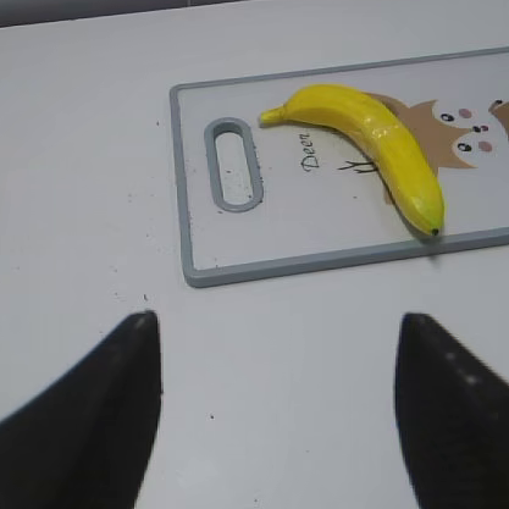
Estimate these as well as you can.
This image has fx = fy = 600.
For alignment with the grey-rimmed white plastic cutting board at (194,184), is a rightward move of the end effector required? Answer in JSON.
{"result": false}
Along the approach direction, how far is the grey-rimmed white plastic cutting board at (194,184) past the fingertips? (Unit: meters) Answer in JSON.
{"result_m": 0.355}
